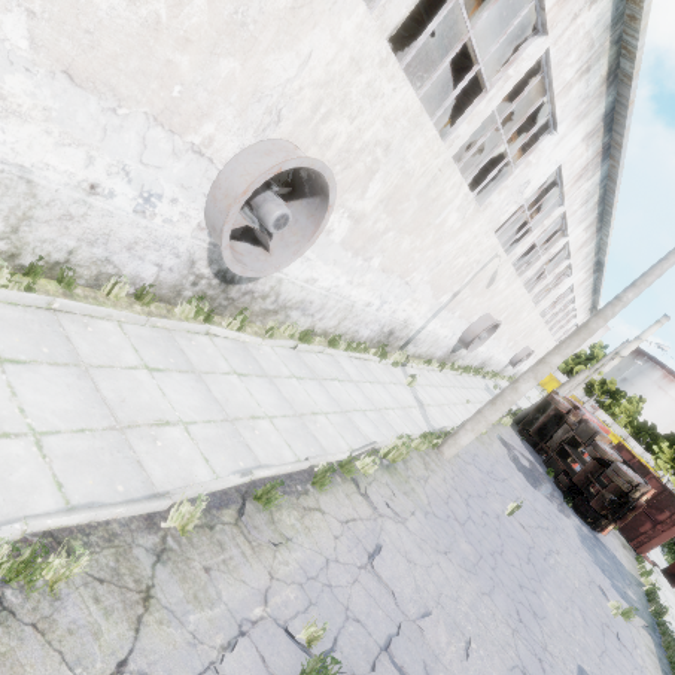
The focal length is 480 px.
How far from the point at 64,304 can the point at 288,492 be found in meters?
3.98

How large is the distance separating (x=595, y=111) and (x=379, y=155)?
8.46m

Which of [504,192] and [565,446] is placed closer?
[504,192]

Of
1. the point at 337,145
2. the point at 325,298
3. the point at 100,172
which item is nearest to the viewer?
the point at 100,172

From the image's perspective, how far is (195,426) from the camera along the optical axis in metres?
6.28

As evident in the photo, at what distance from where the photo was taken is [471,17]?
1290 centimetres

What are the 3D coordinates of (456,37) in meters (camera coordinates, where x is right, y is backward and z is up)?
(4.57, -20.38, 11.63)

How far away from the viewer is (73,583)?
3528 mm

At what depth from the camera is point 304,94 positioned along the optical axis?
23.9 feet

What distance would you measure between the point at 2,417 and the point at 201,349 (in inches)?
157

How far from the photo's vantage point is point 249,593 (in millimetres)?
4721

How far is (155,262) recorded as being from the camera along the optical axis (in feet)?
24.9

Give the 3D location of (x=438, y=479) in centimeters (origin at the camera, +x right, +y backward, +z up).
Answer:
(244, -1159, -351)

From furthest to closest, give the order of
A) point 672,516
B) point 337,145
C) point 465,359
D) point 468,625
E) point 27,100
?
point 465,359, point 672,516, point 337,145, point 468,625, point 27,100

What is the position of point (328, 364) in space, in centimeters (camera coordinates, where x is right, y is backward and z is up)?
(-27, -1233, -75)

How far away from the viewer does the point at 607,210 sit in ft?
74.8

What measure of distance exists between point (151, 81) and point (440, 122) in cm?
1534

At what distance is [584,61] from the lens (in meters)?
12.0

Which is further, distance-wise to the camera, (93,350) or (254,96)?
(254,96)

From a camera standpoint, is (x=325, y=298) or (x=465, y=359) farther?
(x=465, y=359)

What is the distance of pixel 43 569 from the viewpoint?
3322 mm

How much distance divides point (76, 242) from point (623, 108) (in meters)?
15.1

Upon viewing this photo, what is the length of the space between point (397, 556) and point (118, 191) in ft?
21.9
